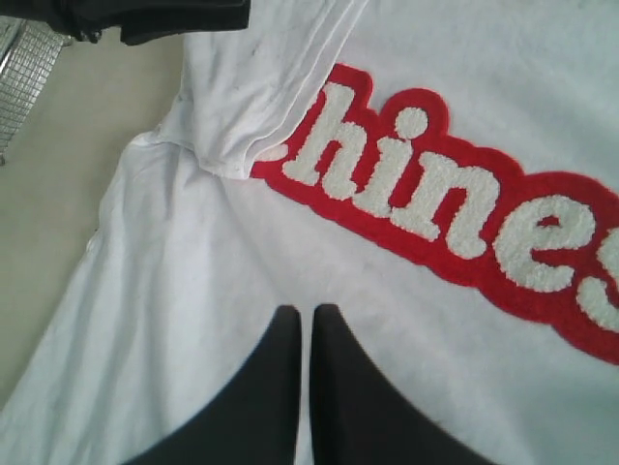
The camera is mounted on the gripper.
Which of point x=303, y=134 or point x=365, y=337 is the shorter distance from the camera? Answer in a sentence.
Point x=365, y=337 is nearer the lens.
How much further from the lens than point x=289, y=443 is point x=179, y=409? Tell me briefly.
Just about 21.0 cm.
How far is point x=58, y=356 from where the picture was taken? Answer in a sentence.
It's 33.2 cm away.
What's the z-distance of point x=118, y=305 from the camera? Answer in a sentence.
It's about 31.7 cm away.
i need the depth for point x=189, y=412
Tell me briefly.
Somewhere near 27.2 cm.
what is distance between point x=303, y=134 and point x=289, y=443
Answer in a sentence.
It's about 23.8 cm.
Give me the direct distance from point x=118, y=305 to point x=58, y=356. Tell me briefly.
Looks like 6.2 cm.
